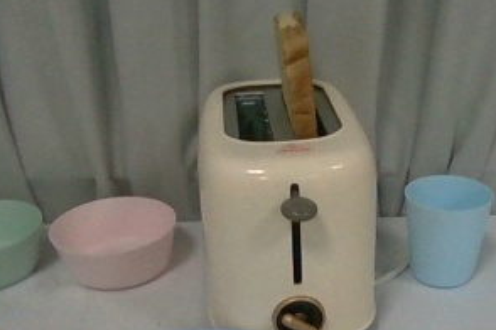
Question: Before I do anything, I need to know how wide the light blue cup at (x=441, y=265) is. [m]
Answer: It's about 0.065 m across.

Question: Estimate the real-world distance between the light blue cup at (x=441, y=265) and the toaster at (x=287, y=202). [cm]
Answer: About 20.4 cm, straight-line.

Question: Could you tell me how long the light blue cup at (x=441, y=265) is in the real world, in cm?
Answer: Best guess, 10.3 cm.

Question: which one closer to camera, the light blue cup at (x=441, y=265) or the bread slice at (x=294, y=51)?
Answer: Looks like the bread slice.

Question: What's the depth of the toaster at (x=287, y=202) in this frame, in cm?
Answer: It's about 44.8 cm away.

